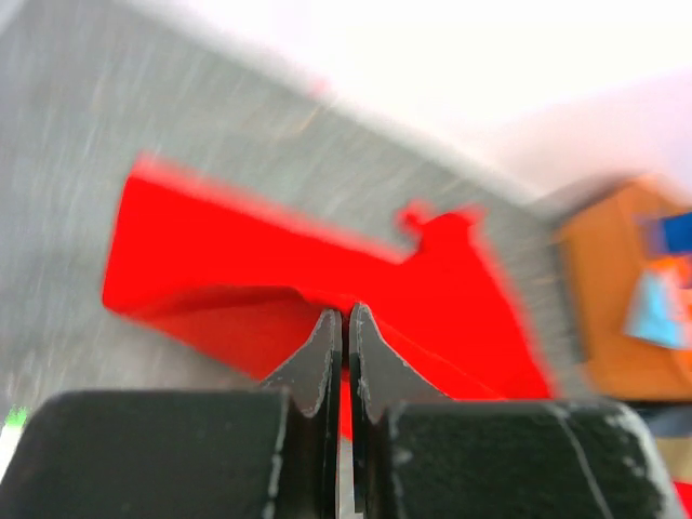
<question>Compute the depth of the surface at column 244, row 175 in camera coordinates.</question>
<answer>Depth: 52.2 cm.</answer>
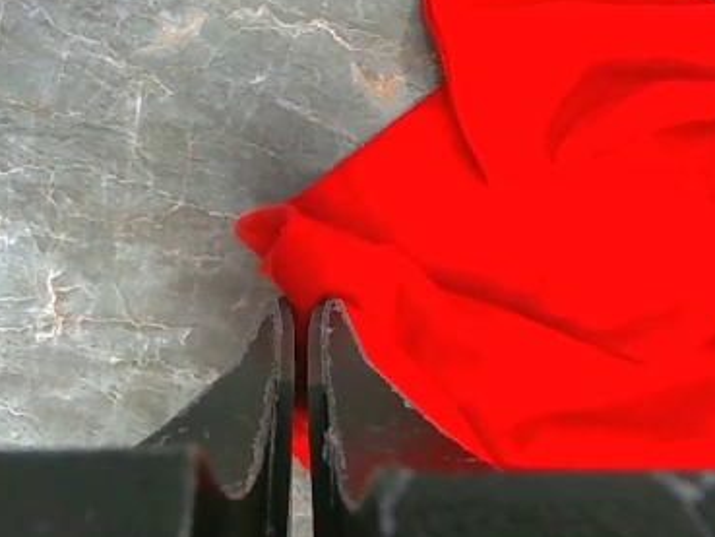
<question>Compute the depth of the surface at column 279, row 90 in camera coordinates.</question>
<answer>Depth: 26.8 cm.</answer>
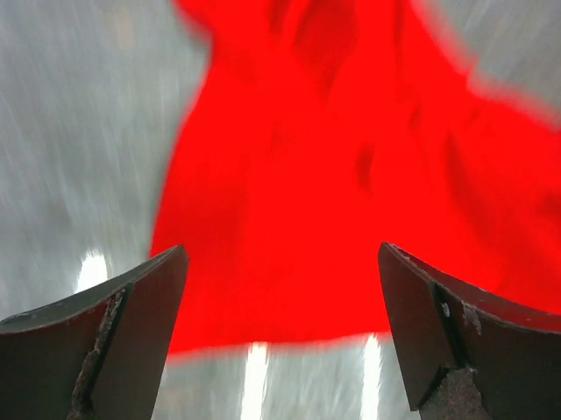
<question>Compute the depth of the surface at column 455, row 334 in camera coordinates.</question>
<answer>Depth: 8.3 cm.</answer>
